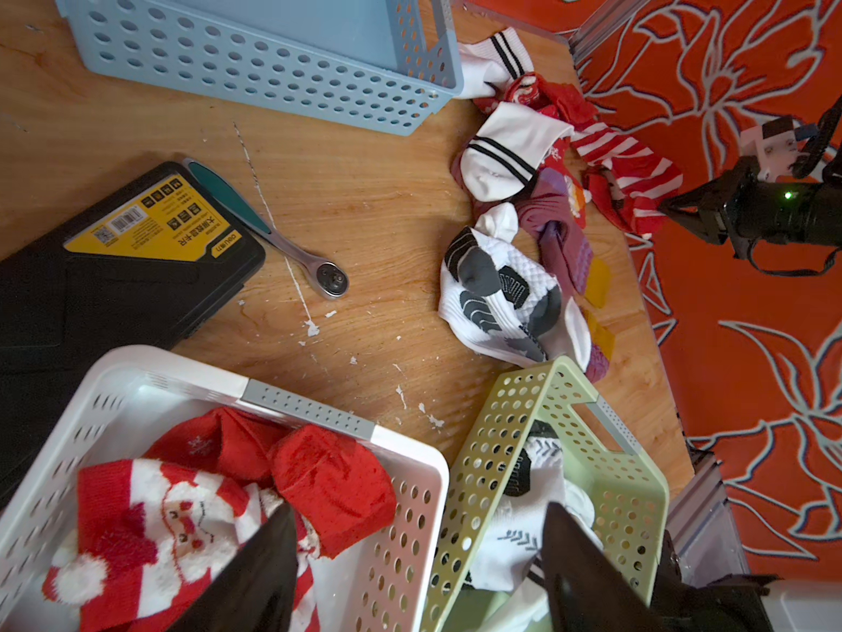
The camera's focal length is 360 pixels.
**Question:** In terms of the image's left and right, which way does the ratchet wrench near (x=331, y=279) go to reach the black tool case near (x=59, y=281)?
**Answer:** left

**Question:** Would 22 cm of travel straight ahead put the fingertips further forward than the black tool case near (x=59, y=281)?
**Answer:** yep

